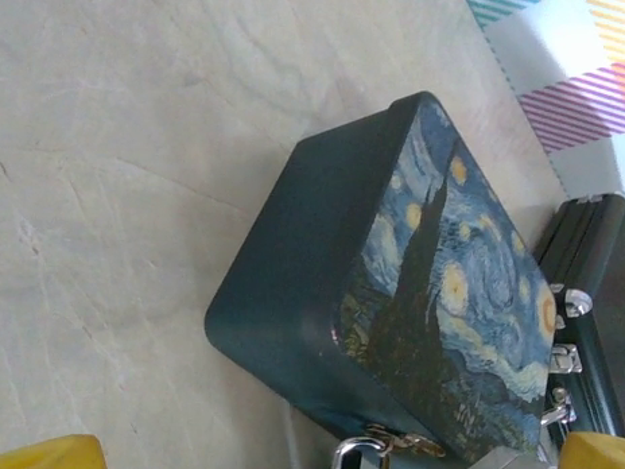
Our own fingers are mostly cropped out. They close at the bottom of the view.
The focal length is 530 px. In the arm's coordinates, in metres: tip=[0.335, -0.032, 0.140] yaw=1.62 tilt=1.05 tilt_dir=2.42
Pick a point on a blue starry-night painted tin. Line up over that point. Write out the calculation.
Blue starry-night painted tin: at (442, 289)
Going straight down, the gripper lands at: (39, 427)
Gap right in the image ≈ 0.122 m
Gap up in the image ≈ 0.051 m
Image right, in the arm's axes = (cos(yaw), sin(yaw)) = (cos(1.62), sin(1.62)) = (-0.049, 0.999)
Image up, in the arm's axes = (-sin(yaw), cos(yaw)) = (-0.999, -0.049)
Move = gap right × image right + gap up × image up = 0.122 × (-0.049, 0.999) + 0.051 × (-0.999, -0.049) = (-0.057, 0.119) m
Target = tip + move = (0.335, -0.032) + (-0.057, 0.119) = (0.278, 0.087) m
Length of the move = √((-0.057)² + 0.119²) = 0.132 m
Lined up to begin with (within 0.02 m)? 0.132 ≥ 0.02, so no
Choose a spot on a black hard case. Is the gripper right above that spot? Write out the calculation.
Black hard case: at (610, 329)
Going straight down, the gripper lands at: (39, 427)
Gap right in the image ≈ 0.412 m
Gap up in the image ≈ 0.052 m
Image right, in the arm's axes = (cos(yaw), sin(yaw)) = (cos(1.62), sin(1.62)) = (-0.049, 0.999)
Image up, in the arm's axes = (-sin(yaw), cos(yaw)) = (-0.999, -0.049)
Move = gap right × image right + gap up × image up = 0.412 × (-0.049, 0.999) + 0.052 × (-0.999, -0.049) = (-0.072, 0.409) m
Target = tip + move = (0.335, -0.032) + (-0.072, 0.409) = (0.263, 0.377) m
Length of the move = √((-0.072)² + 0.409²) = 0.415 m
Lined up (within 0.02 m)? 0.415 ≥ 0.02, so no
